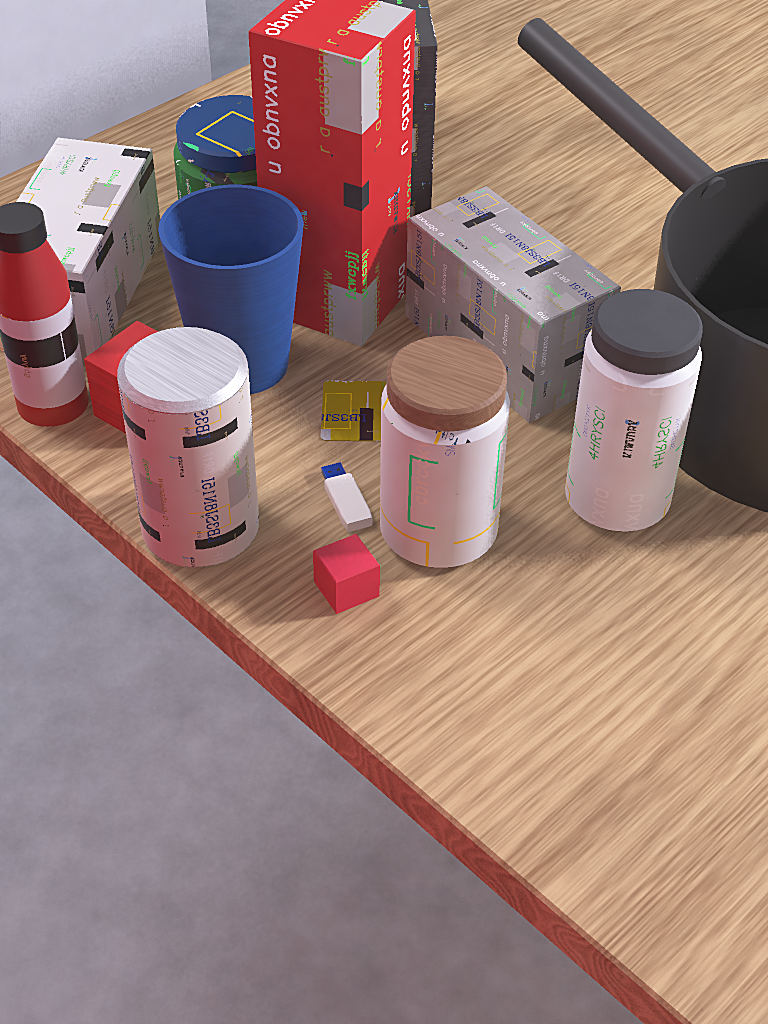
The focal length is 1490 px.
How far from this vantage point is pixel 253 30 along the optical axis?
0.829 meters

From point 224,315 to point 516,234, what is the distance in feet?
0.615

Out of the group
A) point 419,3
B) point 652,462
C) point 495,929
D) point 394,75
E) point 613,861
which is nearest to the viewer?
point 613,861

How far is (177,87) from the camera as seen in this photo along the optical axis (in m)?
2.403

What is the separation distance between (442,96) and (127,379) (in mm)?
526

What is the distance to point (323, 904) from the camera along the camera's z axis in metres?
1.563

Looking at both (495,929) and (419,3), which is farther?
(495,929)

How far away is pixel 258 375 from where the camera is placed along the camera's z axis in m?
0.908

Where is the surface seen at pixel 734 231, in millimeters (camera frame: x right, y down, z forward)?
(219, -175, 928)

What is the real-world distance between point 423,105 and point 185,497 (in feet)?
1.042

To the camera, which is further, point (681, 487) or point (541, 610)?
point (681, 487)

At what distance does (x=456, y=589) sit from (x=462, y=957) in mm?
825

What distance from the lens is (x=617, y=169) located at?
1097mm

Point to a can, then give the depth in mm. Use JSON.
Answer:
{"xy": [191, 445], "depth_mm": 748}

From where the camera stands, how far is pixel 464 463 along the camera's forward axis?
758 millimetres

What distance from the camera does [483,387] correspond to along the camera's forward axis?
747 mm

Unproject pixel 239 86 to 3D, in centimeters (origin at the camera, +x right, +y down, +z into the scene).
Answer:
(-11.4, -33.6, 117.3)

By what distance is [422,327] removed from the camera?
961 mm
